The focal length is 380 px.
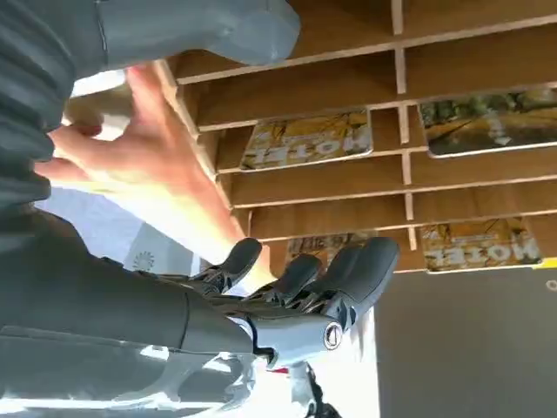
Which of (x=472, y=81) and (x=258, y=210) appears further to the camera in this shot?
(x=258, y=210)

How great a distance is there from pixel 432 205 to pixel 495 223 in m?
0.034

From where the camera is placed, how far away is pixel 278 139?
165mm

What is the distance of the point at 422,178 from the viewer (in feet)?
0.640

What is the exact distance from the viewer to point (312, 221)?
231 millimetres

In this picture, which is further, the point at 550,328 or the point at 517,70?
the point at 550,328

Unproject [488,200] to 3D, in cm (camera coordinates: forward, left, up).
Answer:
(20.3, -11.8, 0.5)

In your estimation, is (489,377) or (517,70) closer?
(517,70)

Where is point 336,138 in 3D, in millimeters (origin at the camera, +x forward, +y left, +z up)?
(154, -24, 29)

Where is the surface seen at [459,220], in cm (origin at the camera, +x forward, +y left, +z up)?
(20.2, -10.1, -0.7)

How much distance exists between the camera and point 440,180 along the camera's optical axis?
7.54 inches

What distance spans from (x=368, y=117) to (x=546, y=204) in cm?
11.6

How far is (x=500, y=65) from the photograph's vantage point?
0.158 meters

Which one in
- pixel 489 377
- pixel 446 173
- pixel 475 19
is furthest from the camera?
pixel 489 377

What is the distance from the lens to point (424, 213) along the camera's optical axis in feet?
0.688

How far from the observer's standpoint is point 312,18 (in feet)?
0.551

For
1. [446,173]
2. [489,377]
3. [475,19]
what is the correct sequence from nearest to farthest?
1. [475,19]
2. [446,173]
3. [489,377]

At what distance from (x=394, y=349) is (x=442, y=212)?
0.517 ft

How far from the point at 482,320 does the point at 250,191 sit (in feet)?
0.765

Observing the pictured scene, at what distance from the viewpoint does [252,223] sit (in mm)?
243

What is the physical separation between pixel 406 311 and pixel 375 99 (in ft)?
0.750

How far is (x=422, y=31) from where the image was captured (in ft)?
0.471

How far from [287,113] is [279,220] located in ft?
0.268
